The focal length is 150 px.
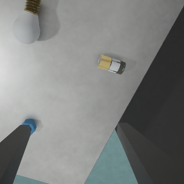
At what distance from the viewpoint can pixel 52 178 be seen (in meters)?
0.420

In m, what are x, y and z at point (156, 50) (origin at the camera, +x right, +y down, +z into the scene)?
(0.126, -0.083, 0.331)

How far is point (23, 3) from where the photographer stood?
0.879ft

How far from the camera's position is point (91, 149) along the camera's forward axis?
1.311 ft

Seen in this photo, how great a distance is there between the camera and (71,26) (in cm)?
29.3

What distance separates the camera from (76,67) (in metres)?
0.322

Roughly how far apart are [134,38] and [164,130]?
417 millimetres

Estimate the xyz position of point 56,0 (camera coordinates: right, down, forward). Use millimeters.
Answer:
(-66, -167, 275)

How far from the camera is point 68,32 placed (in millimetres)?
296

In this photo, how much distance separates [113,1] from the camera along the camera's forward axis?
0.289m

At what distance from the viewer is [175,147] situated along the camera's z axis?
53.7cm

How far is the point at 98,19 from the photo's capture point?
0.296 m

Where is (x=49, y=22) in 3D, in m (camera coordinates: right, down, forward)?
(-0.081, -0.132, 0.285)
